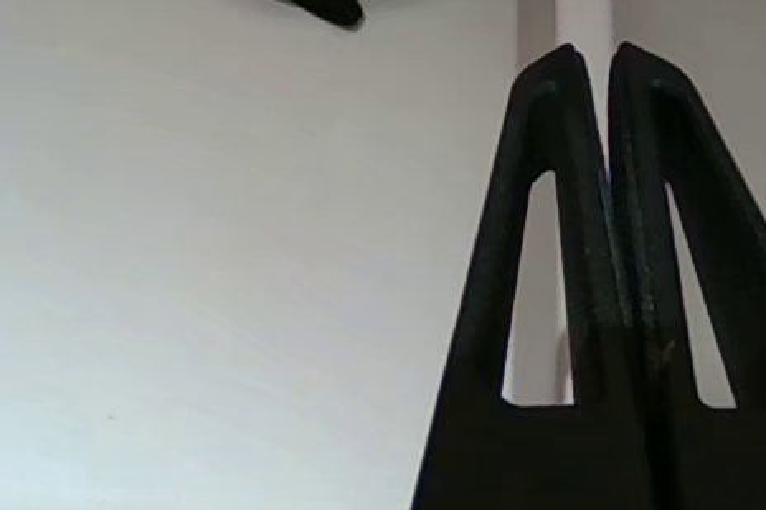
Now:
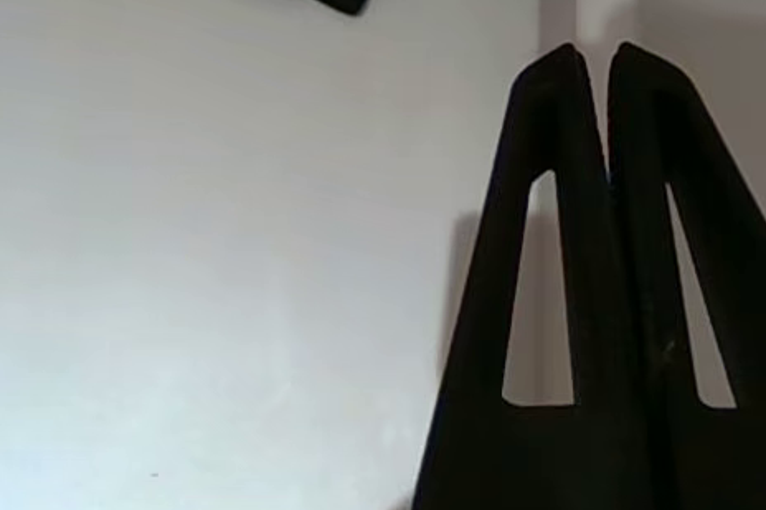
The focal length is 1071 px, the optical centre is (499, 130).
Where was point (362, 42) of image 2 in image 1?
[356, 58]
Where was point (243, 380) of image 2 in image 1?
[213, 333]
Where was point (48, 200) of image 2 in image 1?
[41, 163]
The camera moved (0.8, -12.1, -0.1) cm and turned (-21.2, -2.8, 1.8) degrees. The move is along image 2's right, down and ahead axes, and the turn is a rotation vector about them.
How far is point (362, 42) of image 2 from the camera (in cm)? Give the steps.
Match in image 1: (356, 58)
Lens distortion: small
Without the rotation = (356, 58) rotated by (21.2, 2.8, -1.8) degrees = (389, -364)
Disparity in y = -364 - 42 = -406 px
Pixels from centre = -364 - 130 = -494 px
Depth = (focal length · move down - pixels from centre · move ahead) / disparity = (1071 · (-12.1) - (-494) · (-0.1)) / (-406) = (-12959.1 - 49.4) / (-406) = -13008.5 / (-406) = 32.0 cm
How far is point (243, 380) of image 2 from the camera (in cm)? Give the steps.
Match in image 1: (213, 333)
Lens distortion: small
Without the rotation = (213, 333) rotated by (21.2, 2.8, -1.8) degrees = (270, -60)
Disparity in y = -60 - 380 = -440 px
Pixels from centre = -60 - 130 = -190 px
Depth = (focal length · move down - pixels from centre · move ahead) / disparity = (1071 · (-12.1) - (-190) · (-0.1)) / (-440) = (-12959.1 - 19) / (-440) = -12978.1 / (-440) = 29.5 cm
